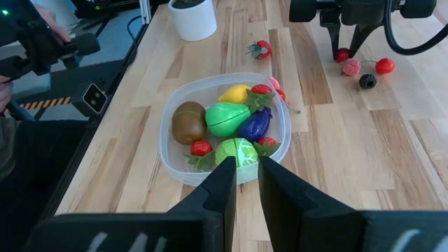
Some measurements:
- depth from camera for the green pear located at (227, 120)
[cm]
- That's 29.1 cm.
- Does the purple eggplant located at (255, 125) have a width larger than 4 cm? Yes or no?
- no
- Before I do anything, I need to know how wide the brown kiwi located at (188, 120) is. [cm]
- I'd put it at 4.6 cm.
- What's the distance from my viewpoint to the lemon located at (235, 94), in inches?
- Somewhere near 12.3 in.
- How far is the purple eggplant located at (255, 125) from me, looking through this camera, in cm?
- Around 28.6 cm.
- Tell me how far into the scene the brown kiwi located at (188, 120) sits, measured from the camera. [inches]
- Somewhere near 12.0 in.
